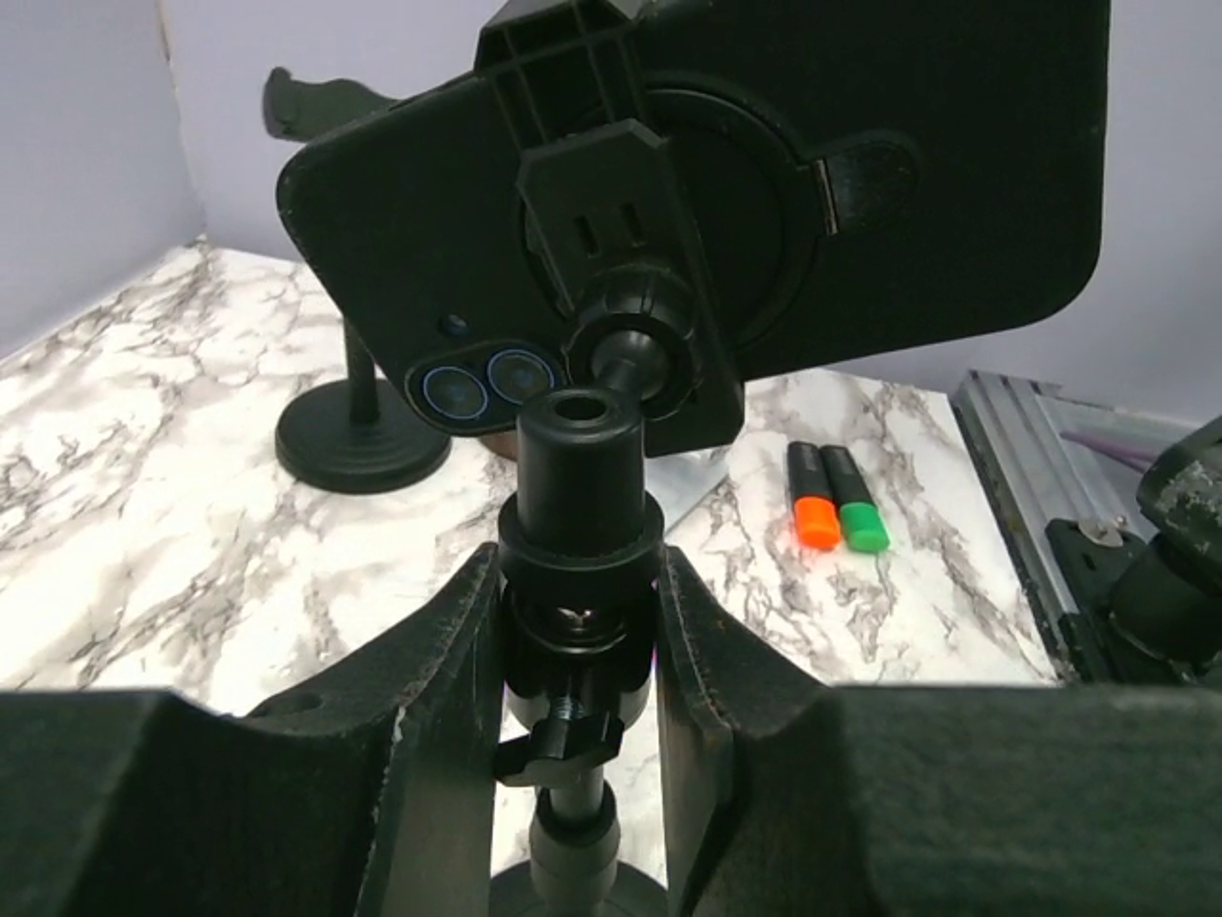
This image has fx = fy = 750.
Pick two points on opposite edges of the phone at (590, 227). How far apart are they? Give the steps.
Physical size ≈ 15.1 cm
Opposite edges: (285, 227), (1100, 227)
Size in the image = 1100 − 285 = 815 px
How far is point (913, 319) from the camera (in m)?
0.143
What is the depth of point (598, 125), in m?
0.123
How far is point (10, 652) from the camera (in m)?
0.345
